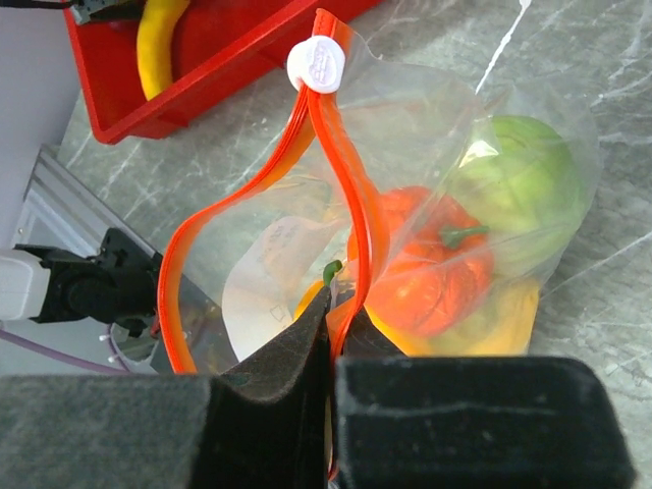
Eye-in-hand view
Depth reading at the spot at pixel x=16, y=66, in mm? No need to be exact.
About 595 millimeters
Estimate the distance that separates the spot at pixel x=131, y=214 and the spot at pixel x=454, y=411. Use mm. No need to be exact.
About 618 millimeters
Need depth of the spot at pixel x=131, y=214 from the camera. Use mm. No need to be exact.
About 589 millimeters
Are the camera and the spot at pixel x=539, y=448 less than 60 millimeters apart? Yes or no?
Yes
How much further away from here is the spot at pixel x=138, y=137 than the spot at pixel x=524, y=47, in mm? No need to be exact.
About 224 millimeters
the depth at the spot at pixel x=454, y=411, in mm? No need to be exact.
About 32 millimeters
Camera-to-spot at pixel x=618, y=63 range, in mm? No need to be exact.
About 325 millimeters
